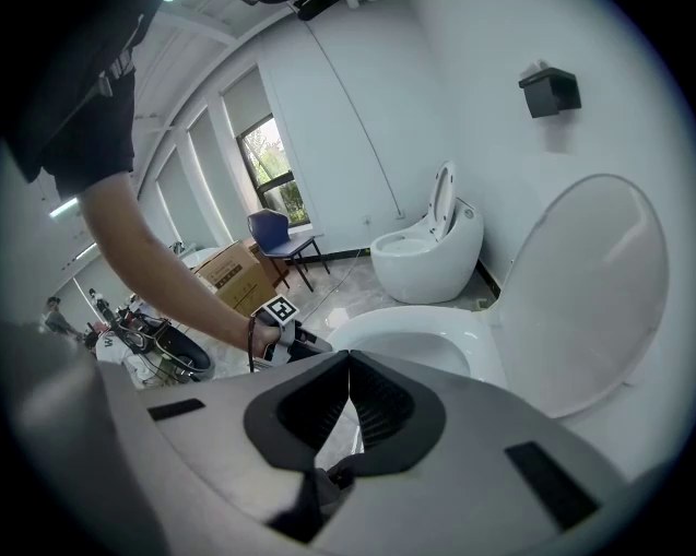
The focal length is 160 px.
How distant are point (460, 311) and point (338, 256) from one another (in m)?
1.63

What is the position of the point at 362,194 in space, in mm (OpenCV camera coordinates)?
(136, -810, 1506)

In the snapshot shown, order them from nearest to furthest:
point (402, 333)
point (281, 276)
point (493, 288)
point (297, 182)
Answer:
1. point (402, 333)
2. point (493, 288)
3. point (297, 182)
4. point (281, 276)

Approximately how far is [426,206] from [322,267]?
1.29 meters

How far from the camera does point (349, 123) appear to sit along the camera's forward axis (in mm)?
1146

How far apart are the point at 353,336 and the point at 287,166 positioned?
7.104ft

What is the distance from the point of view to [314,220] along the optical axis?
1.80 m

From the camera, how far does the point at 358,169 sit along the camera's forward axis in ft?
4.51

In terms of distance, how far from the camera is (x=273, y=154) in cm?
171.6

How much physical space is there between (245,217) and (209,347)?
1697mm

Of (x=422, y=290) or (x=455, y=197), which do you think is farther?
(x=422, y=290)

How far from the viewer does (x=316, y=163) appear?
1.43 metres

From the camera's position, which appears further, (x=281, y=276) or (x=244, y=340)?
(x=281, y=276)

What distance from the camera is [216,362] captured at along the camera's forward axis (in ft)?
3.63

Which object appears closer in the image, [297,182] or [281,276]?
[297,182]

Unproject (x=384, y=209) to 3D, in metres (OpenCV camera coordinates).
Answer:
(0.352, -0.675, 1.528)

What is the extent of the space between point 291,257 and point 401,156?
1311 mm

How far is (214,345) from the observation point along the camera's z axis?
4.193ft

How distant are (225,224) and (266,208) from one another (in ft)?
2.49

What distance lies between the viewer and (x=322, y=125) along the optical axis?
1195 millimetres

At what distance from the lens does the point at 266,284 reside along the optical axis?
1.44 m

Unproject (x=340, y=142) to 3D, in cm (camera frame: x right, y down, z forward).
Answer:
(-7.7, -124.2, 126.3)

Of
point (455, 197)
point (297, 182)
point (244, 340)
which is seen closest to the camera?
point (244, 340)
